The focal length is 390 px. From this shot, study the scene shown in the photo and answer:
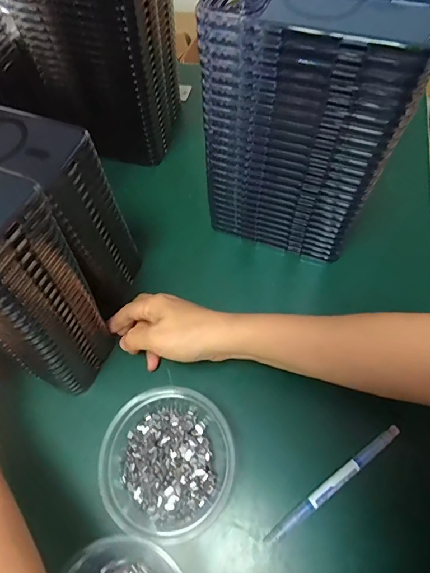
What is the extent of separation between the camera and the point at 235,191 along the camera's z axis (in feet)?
1.357

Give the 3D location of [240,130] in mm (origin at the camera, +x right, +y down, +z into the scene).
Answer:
(23, -141, 332)

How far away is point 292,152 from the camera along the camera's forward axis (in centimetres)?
33.1

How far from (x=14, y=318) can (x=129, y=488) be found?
0.605 feet

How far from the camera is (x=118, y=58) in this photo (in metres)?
0.399

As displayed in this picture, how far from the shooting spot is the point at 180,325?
1.163ft

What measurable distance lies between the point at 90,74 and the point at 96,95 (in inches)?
1.31

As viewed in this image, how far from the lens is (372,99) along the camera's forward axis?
10.15 inches

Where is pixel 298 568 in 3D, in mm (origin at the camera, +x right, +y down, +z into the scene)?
(68, 228, 351)

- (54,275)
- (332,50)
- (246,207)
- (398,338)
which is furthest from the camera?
(246,207)

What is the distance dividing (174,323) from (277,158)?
0.584 ft

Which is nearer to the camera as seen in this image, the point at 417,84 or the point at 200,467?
the point at 417,84

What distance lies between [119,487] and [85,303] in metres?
0.161

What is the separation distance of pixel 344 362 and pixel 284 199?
0.167 metres

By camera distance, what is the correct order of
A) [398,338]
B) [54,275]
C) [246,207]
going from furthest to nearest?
[246,207] → [398,338] → [54,275]

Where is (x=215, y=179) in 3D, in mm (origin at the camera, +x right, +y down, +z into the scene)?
(1, -117, 409)

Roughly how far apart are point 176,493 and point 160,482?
1.6cm

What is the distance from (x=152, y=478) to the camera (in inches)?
14.12

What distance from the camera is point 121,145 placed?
0.538 metres

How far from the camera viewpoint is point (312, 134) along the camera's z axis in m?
0.305

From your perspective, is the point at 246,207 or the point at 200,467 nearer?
the point at 200,467

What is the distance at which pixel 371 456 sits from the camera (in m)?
0.373

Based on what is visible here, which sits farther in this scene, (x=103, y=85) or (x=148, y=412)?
(x=103, y=85)
